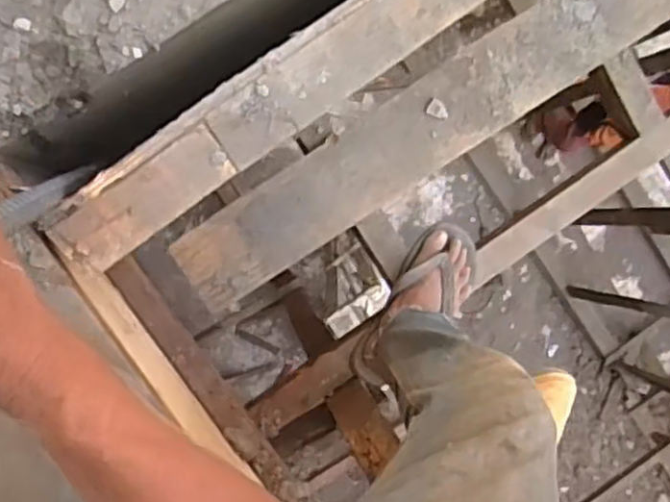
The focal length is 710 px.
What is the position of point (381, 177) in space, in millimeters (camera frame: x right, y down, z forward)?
(69, -107, 1045)

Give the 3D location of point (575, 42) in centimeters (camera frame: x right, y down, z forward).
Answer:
(36.1, -31.0, 106.4)

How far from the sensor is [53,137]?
69.5cm

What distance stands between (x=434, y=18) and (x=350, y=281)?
6.187ft

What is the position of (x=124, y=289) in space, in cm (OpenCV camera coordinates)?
(-28.6, 5.5, 97.0)

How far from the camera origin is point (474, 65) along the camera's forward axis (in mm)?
1054

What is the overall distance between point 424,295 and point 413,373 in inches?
8.63

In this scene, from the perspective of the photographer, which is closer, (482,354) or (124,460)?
(124,460)

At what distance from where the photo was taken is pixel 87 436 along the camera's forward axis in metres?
0.28

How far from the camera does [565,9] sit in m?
1.06

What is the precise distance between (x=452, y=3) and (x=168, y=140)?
28.7 centimetres

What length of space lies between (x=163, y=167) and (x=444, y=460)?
349 millimetres

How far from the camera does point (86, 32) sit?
2.030 feet

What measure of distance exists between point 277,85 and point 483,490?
0.39 meters

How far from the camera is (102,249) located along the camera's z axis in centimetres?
62.8

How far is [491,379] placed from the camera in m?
0.68

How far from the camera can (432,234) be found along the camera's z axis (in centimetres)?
106.5

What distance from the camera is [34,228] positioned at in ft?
2.03

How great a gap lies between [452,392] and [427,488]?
0.423 feet
